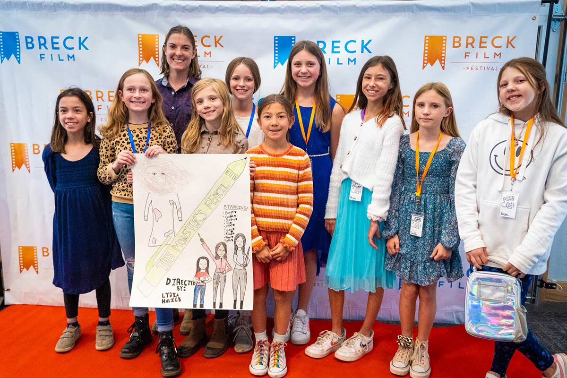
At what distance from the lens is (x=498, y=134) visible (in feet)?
6.43

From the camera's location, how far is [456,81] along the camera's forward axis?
275cm

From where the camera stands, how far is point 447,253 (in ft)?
6.90

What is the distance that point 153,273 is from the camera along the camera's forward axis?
2211 millimetres

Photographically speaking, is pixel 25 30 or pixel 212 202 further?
pixel 25 30

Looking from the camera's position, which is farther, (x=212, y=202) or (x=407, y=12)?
(x=407, y=12)

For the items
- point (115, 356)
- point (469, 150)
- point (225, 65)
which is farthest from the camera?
point (225, 65)

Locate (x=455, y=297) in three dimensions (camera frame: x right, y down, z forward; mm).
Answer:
(1257, 793, 2969)

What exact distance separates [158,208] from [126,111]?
58cm

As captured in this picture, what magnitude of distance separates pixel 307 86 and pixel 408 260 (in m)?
1.15

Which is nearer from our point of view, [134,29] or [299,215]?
[299,215]

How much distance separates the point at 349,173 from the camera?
226cm

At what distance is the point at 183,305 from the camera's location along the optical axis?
7.16ft

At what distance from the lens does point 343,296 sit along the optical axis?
246cm

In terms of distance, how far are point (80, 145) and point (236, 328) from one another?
57.5 inches

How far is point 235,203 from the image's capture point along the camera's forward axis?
2.15 meters

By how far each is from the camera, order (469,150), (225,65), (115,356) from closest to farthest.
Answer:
(469,150), (115,356), (225,65)

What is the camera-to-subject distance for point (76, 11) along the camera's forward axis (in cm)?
286

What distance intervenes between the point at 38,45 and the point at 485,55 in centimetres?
311

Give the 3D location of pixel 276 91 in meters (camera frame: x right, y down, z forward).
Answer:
(-0.05, -0.69, 2.89)

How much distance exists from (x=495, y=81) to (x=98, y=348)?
3.07m

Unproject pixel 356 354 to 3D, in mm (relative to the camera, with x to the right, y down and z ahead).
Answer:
(428, 974, 2395)

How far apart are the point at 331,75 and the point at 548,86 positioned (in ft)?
4.41
